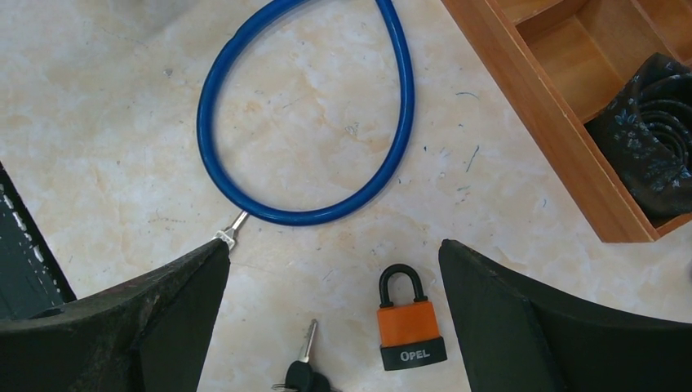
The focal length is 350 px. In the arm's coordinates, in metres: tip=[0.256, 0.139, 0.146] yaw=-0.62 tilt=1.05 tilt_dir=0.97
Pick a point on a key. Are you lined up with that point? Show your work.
Key: at (299, 375)
Going straight down, the gripper lands at: (344, 254)
Gap right in the image ~ -0.032 m
Gap up in the image ~ -0.089 m
Image right, in the arm's axes = (cos(yaw), sin(yaw)) = (cos(-0.62), sin(-0.62)) = (0.814, -0.581)
Image up, in the arm's axes = (-sin(yaw), cos(yaw)) = (0.581, 0.814)
Move = gap right * image right + gap up * image up = -0.032 * (0.814, -0.581) + (-0.089) * (0.581, 0.814) = (-0.078, -0.054) m
Goal = tip + move = (0.256, 0.139) + (-0.078, -0.054) = (0.178, 0.085) m
Length of the move = sqrt((-0.078)**2 + (-0.054)**2) = 0.095 m
Lined up (within 0.02 m)? 0.095 >= 0.02, so no
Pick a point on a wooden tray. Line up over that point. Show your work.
Wooden tray: at (563, 49)
Going straight down, the gripper lands at: (344, 254)
Gap right in the image ~ 0.183 m
Gap up in the image ~ 0.169 m
Image right, in the arm's axes = (cos(yaw), sin(yaw)) = (cos(-0.62), sin(-0.62)) = (0.814, -0.581)
Image up, in the arm's axes = (-sin(yaw), cos(yaw)) = (0.581, 0.814)
Move = gap right * image right + gap up * image up = 0.183 * (0.814, -0.581) + 0.169 * (0.581, 0.814) = (0.247, 0.031) m
Goal = tip + move = (0.256, 0.139) + (0.247, 0.031) = (0.503, 0.170) m
Length of the move = sqrt(0.247**2 + 0.031**2) = 0.249 m
Lined up to begin with (within 0.02 m)? 0.249 >= 0.02, so no
